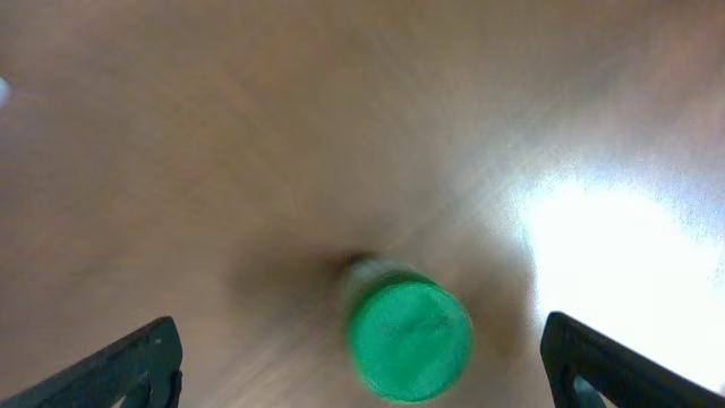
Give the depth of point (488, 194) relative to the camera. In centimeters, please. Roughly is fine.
29cm

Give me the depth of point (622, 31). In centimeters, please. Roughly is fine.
31cm

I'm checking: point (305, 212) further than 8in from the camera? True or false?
true

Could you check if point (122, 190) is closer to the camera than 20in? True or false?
true

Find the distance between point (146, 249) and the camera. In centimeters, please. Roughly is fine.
26cm

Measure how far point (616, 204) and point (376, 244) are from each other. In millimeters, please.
212mm

